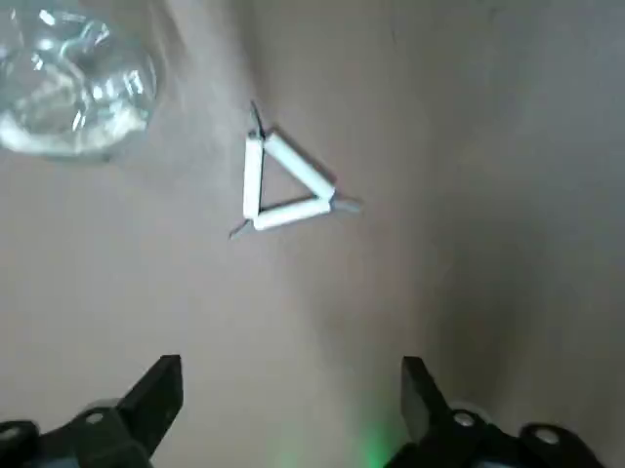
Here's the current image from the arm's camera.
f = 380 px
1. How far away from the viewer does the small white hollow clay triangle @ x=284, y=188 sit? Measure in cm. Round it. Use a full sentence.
Along the camera's viewing axis, the small white hollow clay triangle @ x=284, y=188 is 26 cm out.
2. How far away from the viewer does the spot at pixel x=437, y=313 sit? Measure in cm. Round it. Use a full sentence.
Along the camera's viewing axis, the spot at pixel x=437, y=313 is 34 cm out.
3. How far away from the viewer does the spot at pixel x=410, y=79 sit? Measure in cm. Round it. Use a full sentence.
Along the camera's viewing axis, the spot at pixel x=410, y=79 is 22 cm out.
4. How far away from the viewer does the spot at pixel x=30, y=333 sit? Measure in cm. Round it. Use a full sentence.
Along the camera's viewing axis, the spot at pixel x=30, y=333 is 34 cm out.
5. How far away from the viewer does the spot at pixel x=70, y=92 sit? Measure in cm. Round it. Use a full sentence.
Along the camera's viewing axis, the spot at pixel x=70, y=92 is 18 cm out.
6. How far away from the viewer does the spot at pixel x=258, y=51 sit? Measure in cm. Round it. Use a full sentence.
Along the camera's viewing axis, the spot at pixel x=258, y=51 is 21 cm out.
